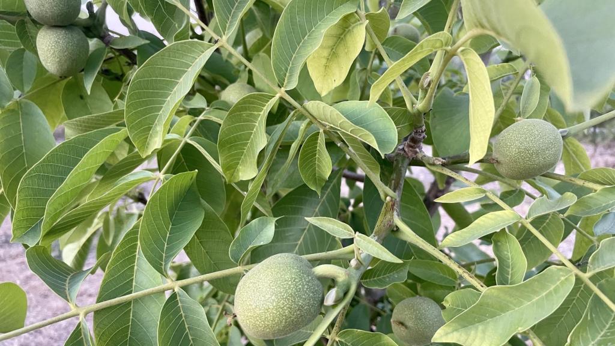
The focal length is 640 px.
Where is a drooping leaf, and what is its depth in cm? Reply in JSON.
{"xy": [59, 181], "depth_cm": 37.8}
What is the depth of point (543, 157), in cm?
39.2
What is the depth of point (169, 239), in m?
0.368
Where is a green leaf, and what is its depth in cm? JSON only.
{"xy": [162, 91], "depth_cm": 35.8}
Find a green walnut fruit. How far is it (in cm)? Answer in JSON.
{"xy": [278, 297], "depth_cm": 32.4}
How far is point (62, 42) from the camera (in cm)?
43.3
